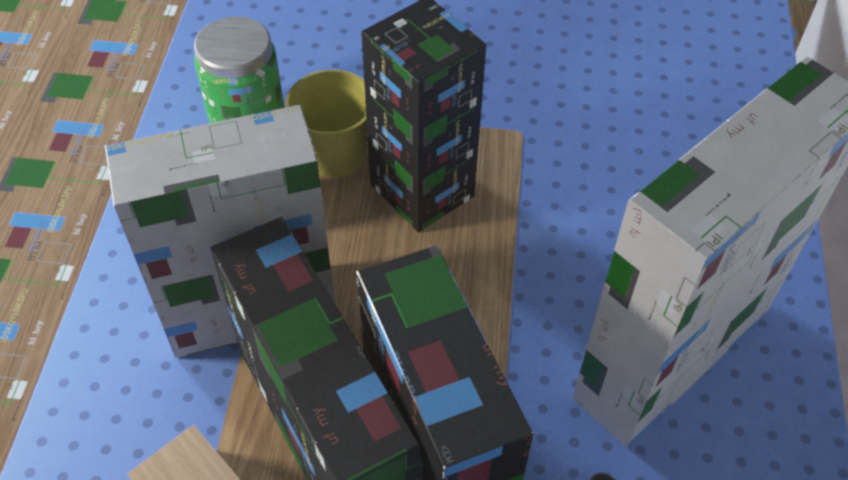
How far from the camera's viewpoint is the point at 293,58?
1.097 metres

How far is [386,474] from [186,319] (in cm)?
26.3

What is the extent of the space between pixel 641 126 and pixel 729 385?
306 millimetres

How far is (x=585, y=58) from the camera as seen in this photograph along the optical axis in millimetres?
1100

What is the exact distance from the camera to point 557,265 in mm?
937

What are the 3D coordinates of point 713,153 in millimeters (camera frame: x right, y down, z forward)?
(191, -57, 651)

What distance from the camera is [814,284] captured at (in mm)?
926

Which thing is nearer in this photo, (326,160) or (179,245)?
(179,245)

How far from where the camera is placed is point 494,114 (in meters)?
1.050

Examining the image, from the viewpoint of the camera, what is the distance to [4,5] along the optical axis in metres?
2.302

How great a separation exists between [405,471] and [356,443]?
0.046m

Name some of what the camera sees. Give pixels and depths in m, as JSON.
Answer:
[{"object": "box", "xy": [712, 247], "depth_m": 0.607}]

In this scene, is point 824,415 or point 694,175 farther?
point 824,415

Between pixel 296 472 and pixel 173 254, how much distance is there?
208mm

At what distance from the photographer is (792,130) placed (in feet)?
2.177

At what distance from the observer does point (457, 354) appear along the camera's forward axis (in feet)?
2.134

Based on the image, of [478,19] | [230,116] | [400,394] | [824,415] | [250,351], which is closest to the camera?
[400,394]

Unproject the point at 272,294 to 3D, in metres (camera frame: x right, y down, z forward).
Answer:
(-0.110, 0.040, 0.716)
